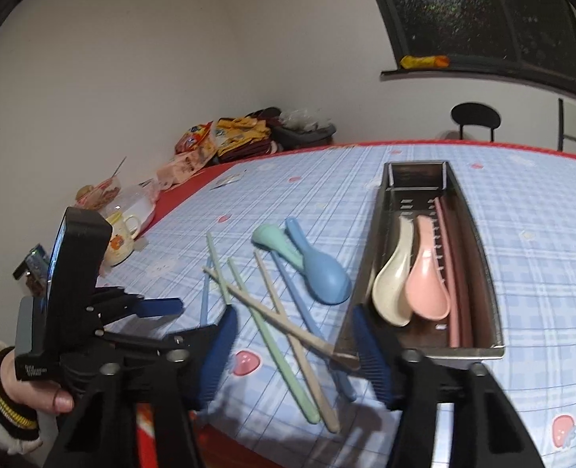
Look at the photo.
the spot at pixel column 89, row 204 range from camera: 17 inches.
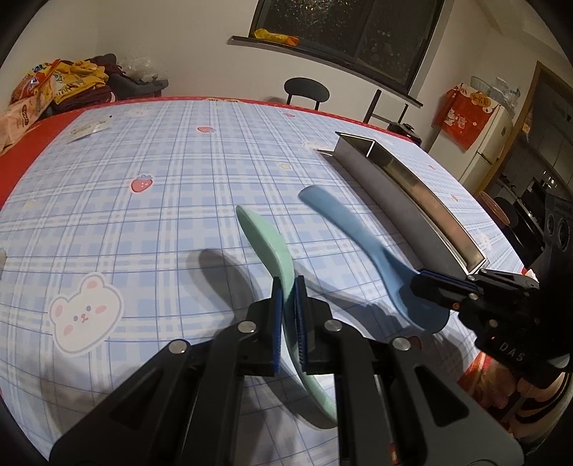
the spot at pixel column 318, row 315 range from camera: 3 inches.
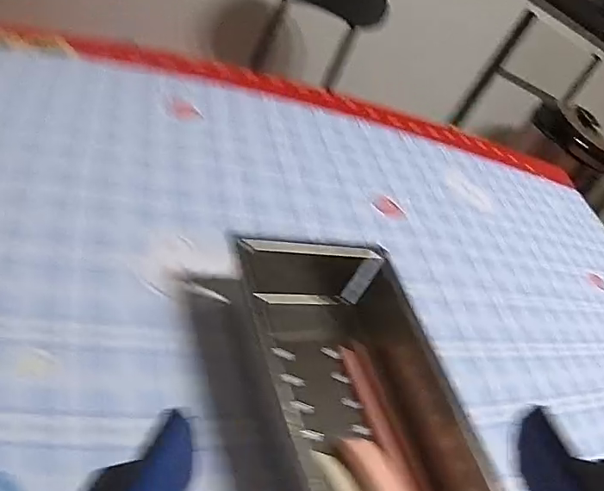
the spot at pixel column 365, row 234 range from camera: 15 inches.
